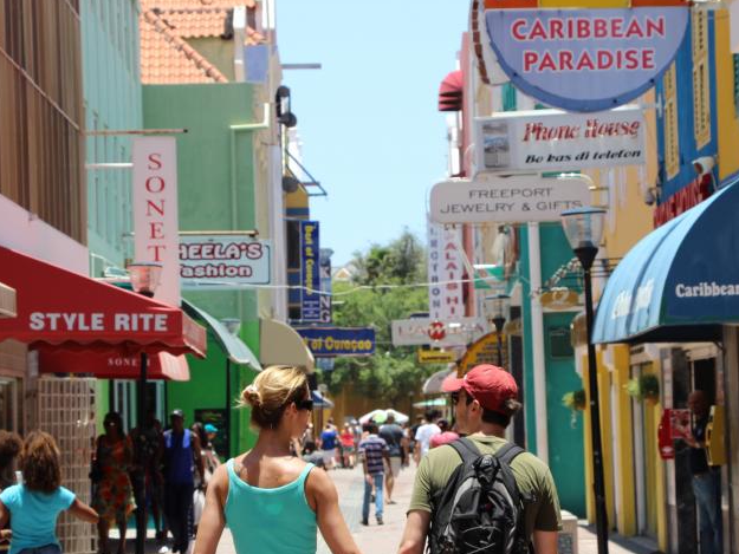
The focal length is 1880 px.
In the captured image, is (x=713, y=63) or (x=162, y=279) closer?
(x=713, y=63)

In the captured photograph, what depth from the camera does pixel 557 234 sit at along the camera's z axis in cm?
3451

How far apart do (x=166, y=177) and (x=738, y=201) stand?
52.1ft

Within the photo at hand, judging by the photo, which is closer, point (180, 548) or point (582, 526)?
point (180, 548)

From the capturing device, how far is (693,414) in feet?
61.6

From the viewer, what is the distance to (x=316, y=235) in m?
68.0

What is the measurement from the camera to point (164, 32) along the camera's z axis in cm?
4944

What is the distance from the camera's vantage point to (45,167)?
84.3 ft

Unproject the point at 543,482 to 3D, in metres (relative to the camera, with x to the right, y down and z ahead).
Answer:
(0.64, 0.76, 6.96)

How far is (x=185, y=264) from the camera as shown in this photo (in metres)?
37.5

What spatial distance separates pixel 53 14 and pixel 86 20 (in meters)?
6.03

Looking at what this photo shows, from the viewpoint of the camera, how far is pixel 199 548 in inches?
275

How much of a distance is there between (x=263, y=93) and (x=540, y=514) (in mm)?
45562

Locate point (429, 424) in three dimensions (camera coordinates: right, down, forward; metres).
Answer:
(1.46, 3.59, 45.67)

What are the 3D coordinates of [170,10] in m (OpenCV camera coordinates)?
(-5.52, -7.44, 52.77)

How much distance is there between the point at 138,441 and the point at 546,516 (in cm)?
1660

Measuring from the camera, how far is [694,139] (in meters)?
19.1

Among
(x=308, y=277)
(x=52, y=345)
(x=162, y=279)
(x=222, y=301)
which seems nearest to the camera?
(x=52, y=345)

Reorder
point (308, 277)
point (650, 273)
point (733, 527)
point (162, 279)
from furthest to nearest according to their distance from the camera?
point (308, 277)
point (162, 279)
point (733, 527)
point (650, 273)

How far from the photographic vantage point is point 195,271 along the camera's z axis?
123ft

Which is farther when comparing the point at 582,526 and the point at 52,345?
the point at 582,526

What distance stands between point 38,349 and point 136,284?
150 cm

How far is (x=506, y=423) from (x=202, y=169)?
1644 inches
